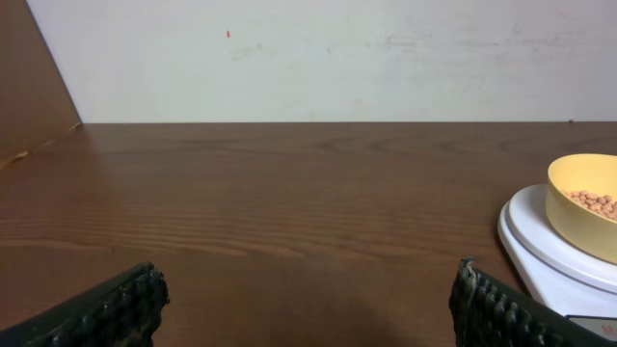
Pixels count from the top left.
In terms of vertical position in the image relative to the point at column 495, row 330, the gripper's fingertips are further up.
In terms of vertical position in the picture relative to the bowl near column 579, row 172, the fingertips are further down.
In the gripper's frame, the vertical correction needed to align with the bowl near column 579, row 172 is 6 cm down.
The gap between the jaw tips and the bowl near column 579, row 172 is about 34 cm.
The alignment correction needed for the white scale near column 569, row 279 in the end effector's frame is 21 cm right and 12 cm down.
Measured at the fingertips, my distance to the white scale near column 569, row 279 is 27 cm.
